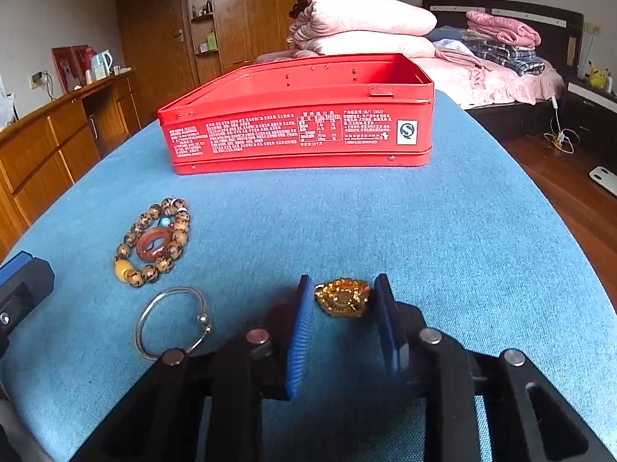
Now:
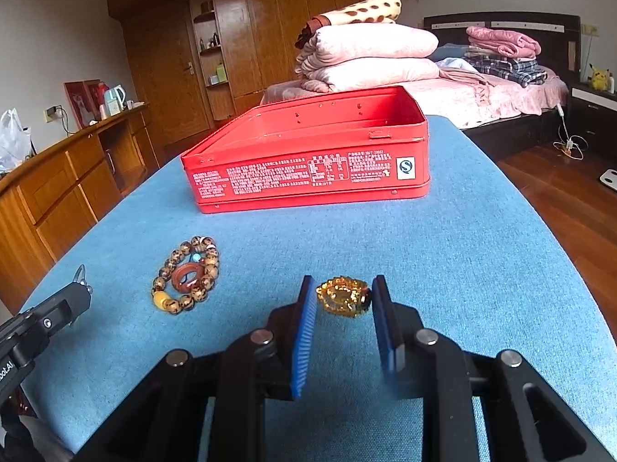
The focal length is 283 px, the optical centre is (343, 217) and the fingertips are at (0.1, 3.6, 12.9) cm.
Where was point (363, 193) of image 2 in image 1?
[357, 157]
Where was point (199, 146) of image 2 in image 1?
[178, 102]
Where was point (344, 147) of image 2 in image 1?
[339, 104]
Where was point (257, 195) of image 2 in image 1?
[238, 155]
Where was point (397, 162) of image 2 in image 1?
[398, 125]
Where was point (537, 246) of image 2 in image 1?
[548, 229]
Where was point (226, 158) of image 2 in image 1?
[206, 112]
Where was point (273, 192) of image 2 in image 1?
[256, 151]
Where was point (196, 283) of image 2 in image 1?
[162, 251]
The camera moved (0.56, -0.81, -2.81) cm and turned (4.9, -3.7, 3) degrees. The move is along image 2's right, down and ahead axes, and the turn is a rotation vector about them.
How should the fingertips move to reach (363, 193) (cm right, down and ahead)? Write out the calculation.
In image 1: (357, 157)
Lens distortion: too large to triangulate
Depth ~ 25.2 cm
Right of the camera = (x - centre x) * depth / focal length = (363 - 343) * 25.2 / 283 = 1.8 cm
Down from the camera = (y - centre y) * depth / focal length = (193 - 217) * 25.2 / 283 = -2.1 cm
Offset = (right, down, depth) - fingertips = (1.8, -2.1, 25.2) - (0.1, 3.6, 12.9) = (1.7, -5.7, 12.3) cm
Between the fingers? no
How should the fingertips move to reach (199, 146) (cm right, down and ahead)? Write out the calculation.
In image 1: (178, 102)
Lens distortion: too large to triangulate
Depth ~ 28.8 cm
Right of the camera ~ -16.6 cm
Down from the camera ~ -8.1 cm
Offset = (right, down, depth) - fingertips = (-16.6, -8.1, 28.8) - (0.1, 3.6, 12.9) = (-16.7, -11.7, 15.9) cm
Between the fingers? no
